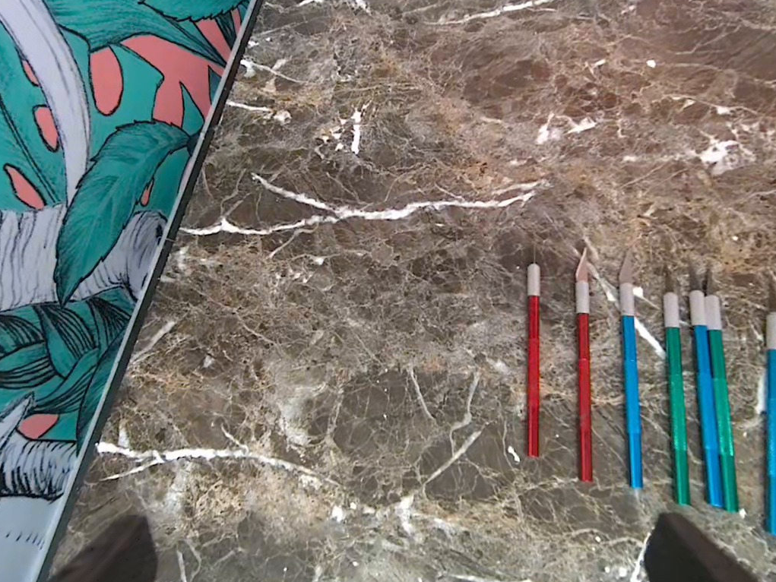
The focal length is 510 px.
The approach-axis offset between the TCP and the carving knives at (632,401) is 17.2 cm.
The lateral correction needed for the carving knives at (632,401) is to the right.
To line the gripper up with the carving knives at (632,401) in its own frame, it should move 14.1 cm right and 12.4 cm down.
